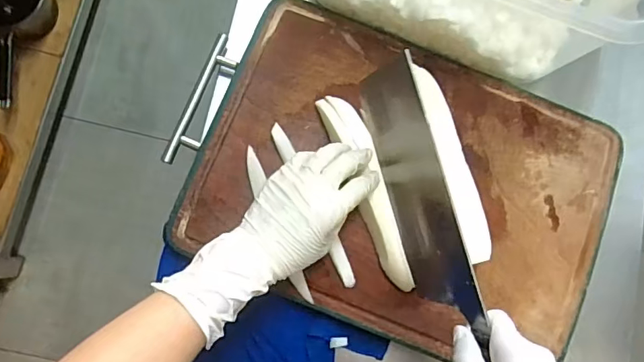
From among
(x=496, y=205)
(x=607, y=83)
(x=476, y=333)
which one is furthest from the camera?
(x=607, y=83)

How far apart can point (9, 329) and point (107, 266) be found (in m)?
0.25

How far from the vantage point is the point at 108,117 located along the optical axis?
1305 mm

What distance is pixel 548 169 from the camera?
1.677 ft

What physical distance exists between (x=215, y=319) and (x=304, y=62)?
0.914ft

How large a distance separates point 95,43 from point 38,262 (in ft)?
1.95

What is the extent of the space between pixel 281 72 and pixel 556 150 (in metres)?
0.30

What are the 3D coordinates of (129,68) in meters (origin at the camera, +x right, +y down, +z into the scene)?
(-0.532, -0.310, 1.329)

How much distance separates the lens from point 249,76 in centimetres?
49.9

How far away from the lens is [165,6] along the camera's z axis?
1335 millimetres

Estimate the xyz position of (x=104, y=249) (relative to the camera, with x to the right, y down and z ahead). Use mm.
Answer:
(-557, 176, 1233)

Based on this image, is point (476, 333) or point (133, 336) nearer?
point (133, 336)

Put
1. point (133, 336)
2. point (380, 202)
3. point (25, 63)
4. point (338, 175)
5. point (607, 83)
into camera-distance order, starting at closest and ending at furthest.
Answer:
point (133, 336), point (338, 175), point (380, 202), point (607, 83), point (25, 63)

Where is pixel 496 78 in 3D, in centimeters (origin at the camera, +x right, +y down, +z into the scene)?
(19.0, -11.2, 52.7)

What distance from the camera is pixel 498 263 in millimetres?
492

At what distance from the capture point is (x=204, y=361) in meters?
0.48

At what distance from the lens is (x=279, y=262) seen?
39.8cm

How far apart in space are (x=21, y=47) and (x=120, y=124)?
0.29 m

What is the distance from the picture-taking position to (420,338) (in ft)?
1.57

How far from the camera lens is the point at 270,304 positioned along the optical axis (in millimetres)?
481

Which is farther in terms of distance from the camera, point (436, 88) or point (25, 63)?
point (25, 63)

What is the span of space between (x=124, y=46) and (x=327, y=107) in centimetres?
103.9

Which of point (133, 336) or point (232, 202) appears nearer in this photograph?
point (133, 336)
